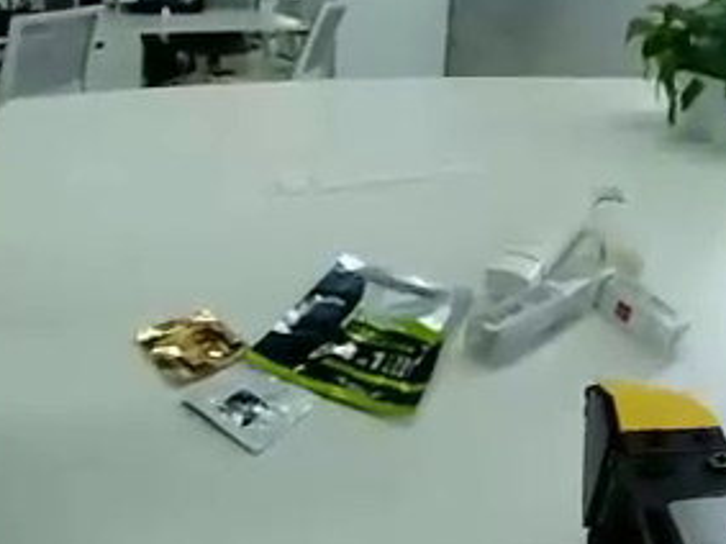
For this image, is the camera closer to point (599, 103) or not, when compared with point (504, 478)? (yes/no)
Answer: No.
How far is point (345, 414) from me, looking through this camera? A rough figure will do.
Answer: About 32cm.
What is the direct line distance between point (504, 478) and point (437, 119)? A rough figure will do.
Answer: About 75cm.
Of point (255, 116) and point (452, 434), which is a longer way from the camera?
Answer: Point (255, 116).
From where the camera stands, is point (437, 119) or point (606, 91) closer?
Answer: Point (437, 119).
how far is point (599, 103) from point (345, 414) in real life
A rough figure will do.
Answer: About 109cm.
